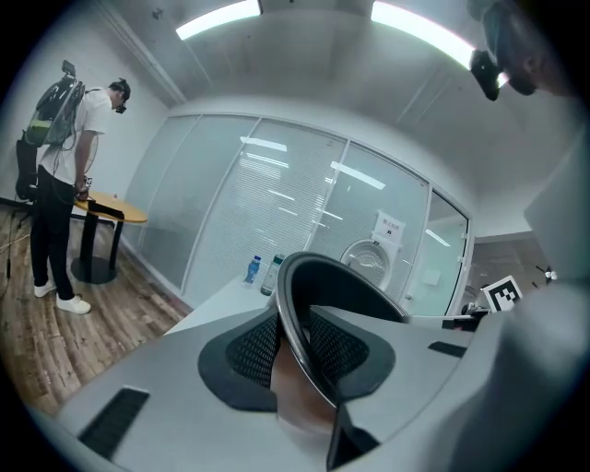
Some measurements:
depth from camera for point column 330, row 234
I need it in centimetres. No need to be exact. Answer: About 125 centimetres.
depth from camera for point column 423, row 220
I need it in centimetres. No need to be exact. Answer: About 119 centimetres.
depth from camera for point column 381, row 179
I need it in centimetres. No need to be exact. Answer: About 126 centimetres.
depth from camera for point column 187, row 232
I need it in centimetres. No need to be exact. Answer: About 134 centimetres.
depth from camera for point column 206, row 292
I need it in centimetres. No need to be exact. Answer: About 127 centimetres.
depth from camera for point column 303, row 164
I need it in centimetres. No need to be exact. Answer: About 131 centimetres.
